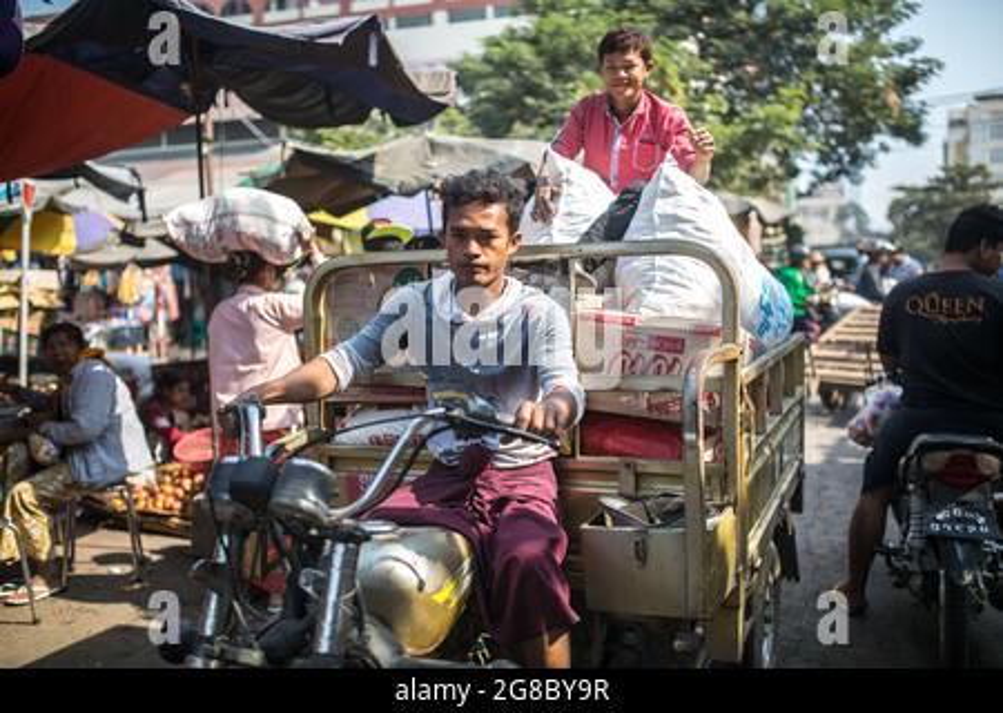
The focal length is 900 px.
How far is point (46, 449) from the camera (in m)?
4.605
